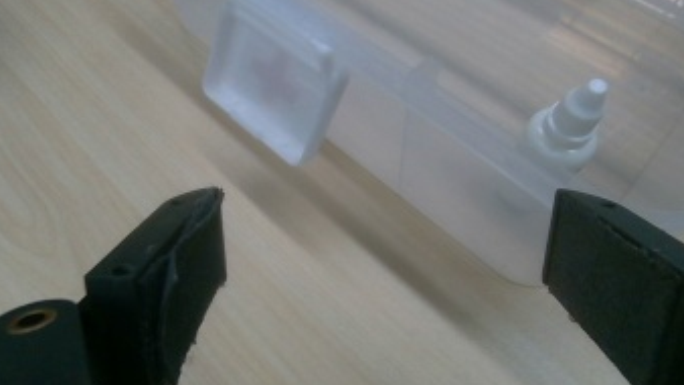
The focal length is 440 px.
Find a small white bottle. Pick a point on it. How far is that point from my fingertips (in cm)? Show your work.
Where the fingertips would meet: at (378, 207), depth: about 11.2 cm
Small white bottle: at (559, 142), depth: about 18.1 cm
Ahead = object depth - fingertip depth = 18.1 - 11.2 = 6.9 cm
Right of the fingertips: about 8.0 cm
Down from the fingertips: about -2.3 cm
Total distance = sqrt(ahead^2 + right^2 + down^2) = sqrt(6.9^2 + 8.0^2 + (-2.3)^2) = 10.8 cm
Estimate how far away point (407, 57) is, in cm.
28.1
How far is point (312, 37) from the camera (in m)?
0.163
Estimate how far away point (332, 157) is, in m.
0.253
